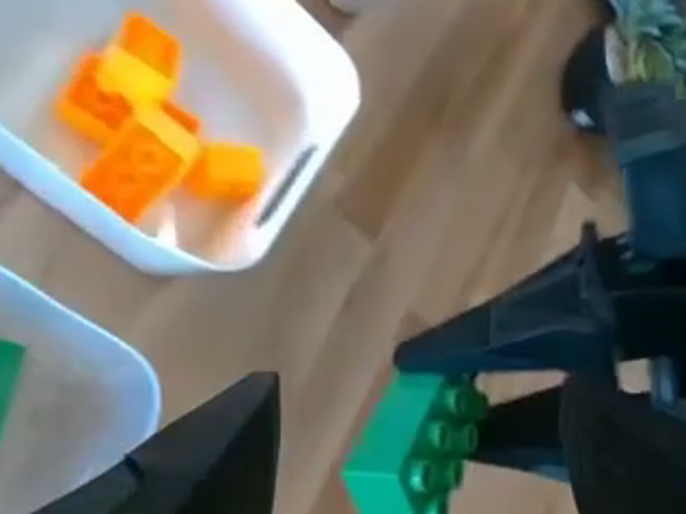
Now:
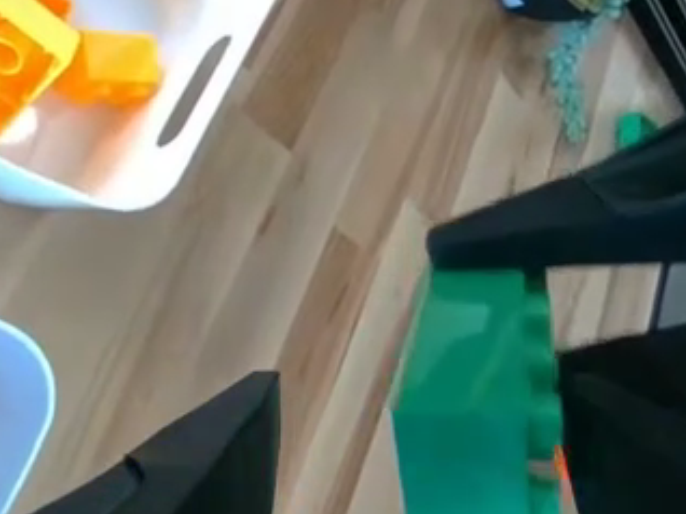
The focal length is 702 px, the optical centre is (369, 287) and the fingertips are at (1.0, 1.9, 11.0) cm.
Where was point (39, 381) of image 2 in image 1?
[150, 393]
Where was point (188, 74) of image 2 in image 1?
[281, 174]
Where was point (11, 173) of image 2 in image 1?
[145, 240]
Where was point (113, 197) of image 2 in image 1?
[219, 261]
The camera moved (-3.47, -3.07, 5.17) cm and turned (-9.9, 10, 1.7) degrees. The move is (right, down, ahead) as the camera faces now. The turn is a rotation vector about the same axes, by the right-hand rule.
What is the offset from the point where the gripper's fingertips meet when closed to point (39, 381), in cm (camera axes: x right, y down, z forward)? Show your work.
Same point in image 1: (150, 393)
Lens distortion: small
With the camera's turn undone = (150, 393) rotated by (9.9, -10, -1.7) degrees = (12, 283)
Shift in y = 283 - 381 = -98 px
Pixels from centre = 283 - 287 = -4 px
Depth = (focal length × move down - pixels from centre × move ahead) / shift = (702 × (-3.07) - (-4) × 5.17) / (-98) = (-2155.14 - (-20.68)) / (-98) = -2134.46 / (-98) = 21.8 cm
Right of the camera = (x - centre x) × depth / focal length = (39 - 369) × 21.8 / 702 = -10.2 cm
Down from the camera = (y - centre y) × depth / focal length = (381 - 287) × 21.8 / 702 = 2.9 cm
From the fingertips = (right, down, depth) - fingertips = (-10.2, 2.9, 21.8) - (1.0, 1.9, 11.0) = (-11.2, 1.0, 10.8) cm
Between the fingers? no
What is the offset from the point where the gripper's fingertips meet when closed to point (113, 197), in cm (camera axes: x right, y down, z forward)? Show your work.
Same point in image 1: (219, 261)
Lens distortion: small
With the camera's turn undone = (219, 261) rotated by (9.9, -10, -1.7) degrees = (77, 139)
Shift in y = 139 - 197 = -58 px
Pixels from centre = 139 - 287 = -148 px
Depth = (focal length × move down - pixels from centre × move ahead) / shift = (702 × (-3.07) - (-148) × 5.17) / (-58) = (-2155.14 - (-765.16)) / (-58) = -1389.98 / (-58) = 24.0 cm
Right of the camera = (x - centre x) × depth / focal length = (113 - 369) × 24.0 / 702 = -8.8 cm
Down from the camera = (y - centre y) × depth / focal length = (197 - 287) × 24.0 / 702 = -3.1 cm
From the fingertips = (right, down, depth) - fingertips = (-8.8, -3.1, 24.0) - (1.0, 1.9, 11.0) = (-9.8, -5.0, 13.0) cm
Between the fingers? no
